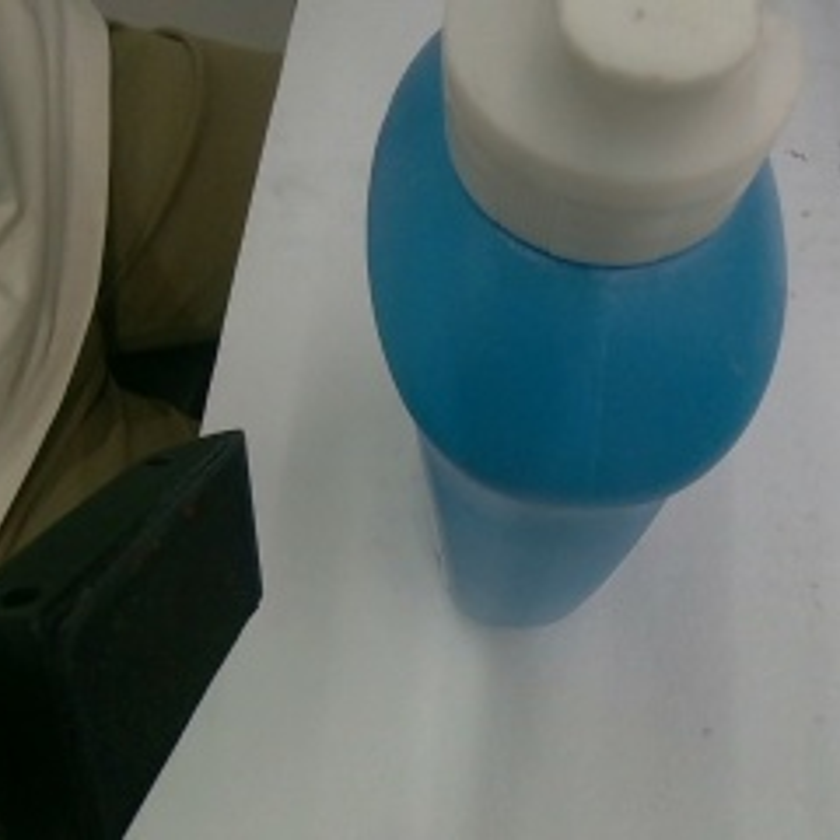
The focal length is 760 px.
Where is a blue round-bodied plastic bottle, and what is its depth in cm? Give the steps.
Location: (579, 369)
Opposite edges: (373, 300), (739, 430)
Size in pixels = sqrt((739 - 373)^2 + (430 - 300)^2) = 388 px
True size ≈ 4.5 cm
Depth = focal length * true size / size in pixels = 760 * 4.5 / 388 = 8.8 cm
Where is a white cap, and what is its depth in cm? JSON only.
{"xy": [621, 96], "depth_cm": 5.6}
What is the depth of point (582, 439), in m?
0.084
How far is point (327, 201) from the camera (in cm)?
28.0
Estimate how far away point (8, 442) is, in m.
0.313
